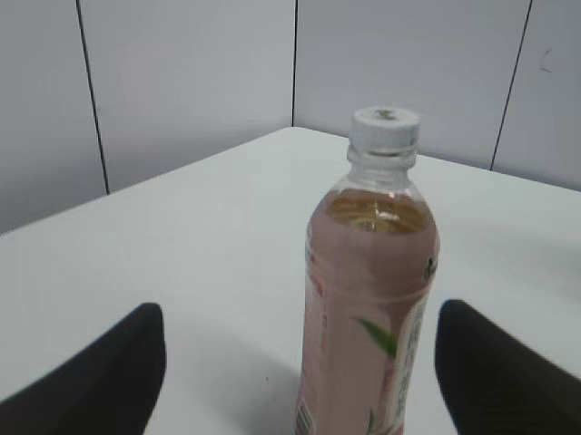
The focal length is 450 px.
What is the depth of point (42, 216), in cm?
58.9
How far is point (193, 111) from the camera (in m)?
0.72
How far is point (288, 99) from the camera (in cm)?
87.2
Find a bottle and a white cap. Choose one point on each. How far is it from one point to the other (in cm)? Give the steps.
Bottle: at (372, 233), depth ≈ 19.1 cm
White cap: at (384, 131), depth ≈ 18.3 cm
Difference in the image plane ≈ 4.2 cm
Depth difference = 19.1 − 18.3 = 0.8 cm
Straight-line distance = √(difference in the image plane² + depth difference²) = √(4.2² + 0.8²) = 4.3 cm
